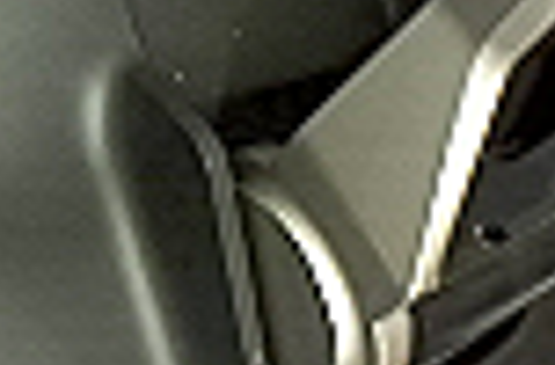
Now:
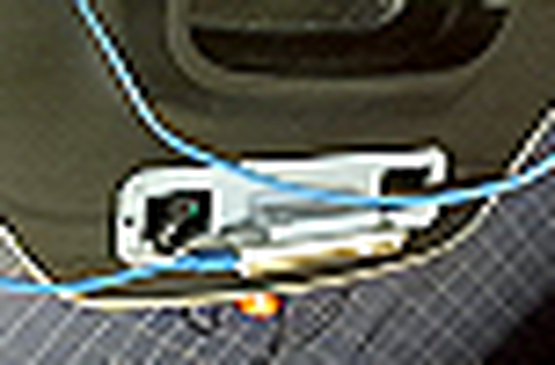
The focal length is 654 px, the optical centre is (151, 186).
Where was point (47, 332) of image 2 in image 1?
out of view
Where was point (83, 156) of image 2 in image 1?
out of view
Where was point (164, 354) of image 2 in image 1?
out of view
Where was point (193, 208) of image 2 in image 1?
out of view
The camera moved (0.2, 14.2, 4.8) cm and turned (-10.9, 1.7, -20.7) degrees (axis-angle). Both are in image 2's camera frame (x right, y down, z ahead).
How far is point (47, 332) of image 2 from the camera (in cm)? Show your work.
In image 1: out of view, so can't triangulate
Depth ≈ 76.3 cm
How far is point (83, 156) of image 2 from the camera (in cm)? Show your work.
In image 1: out of view, so can't triangulate
Depth ≈ 30.6 cm
